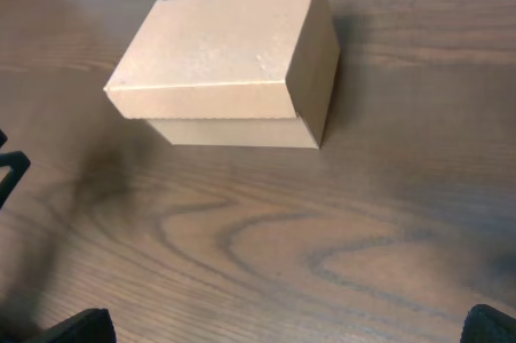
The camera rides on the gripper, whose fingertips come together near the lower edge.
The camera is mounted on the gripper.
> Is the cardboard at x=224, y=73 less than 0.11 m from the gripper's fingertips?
No.
